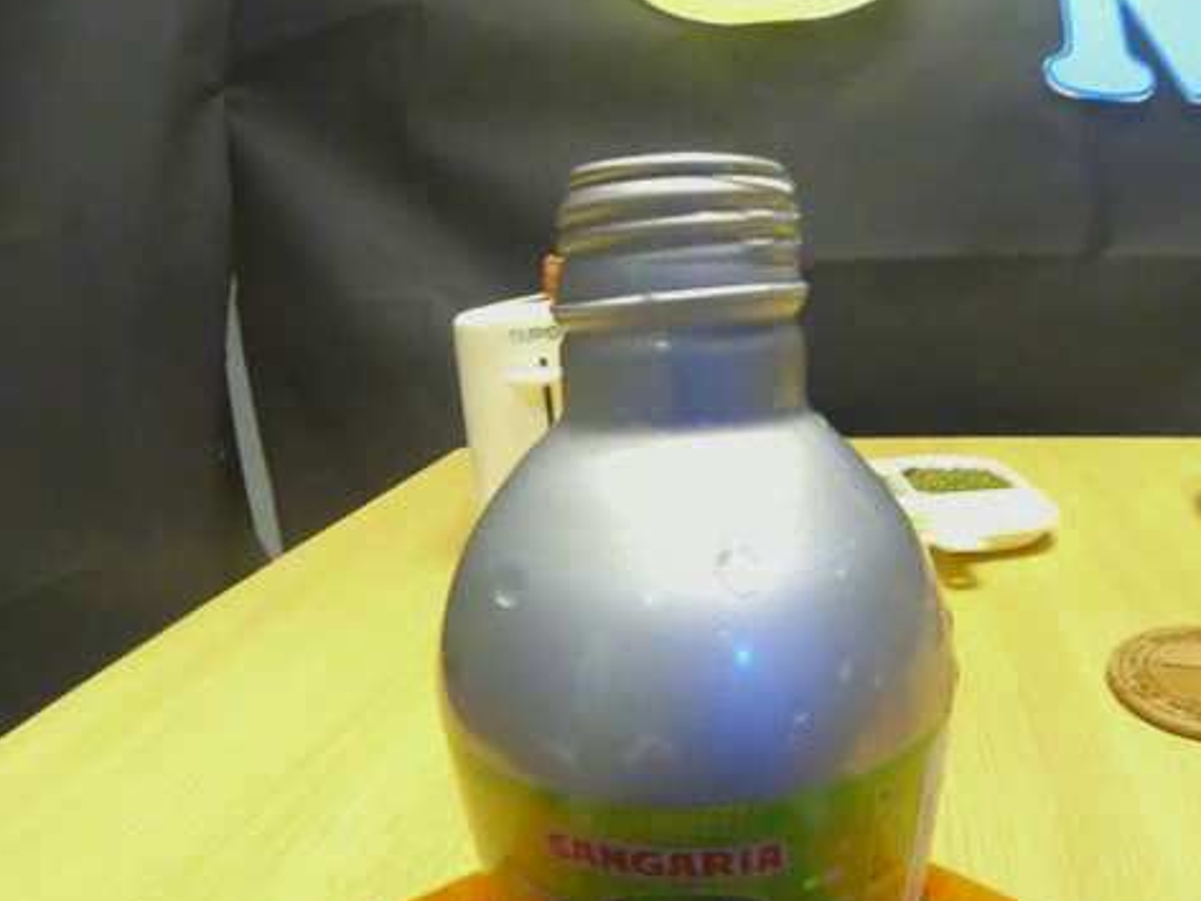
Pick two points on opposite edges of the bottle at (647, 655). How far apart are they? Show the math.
True size ≈ 5.7 cm
Edges: (443, 621), (948, 705)
Size in pixels = √((948 − 443)² + (705 − 621)²) = 512 px
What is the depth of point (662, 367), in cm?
8.5
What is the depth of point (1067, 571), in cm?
43.3
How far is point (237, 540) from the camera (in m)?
0.817
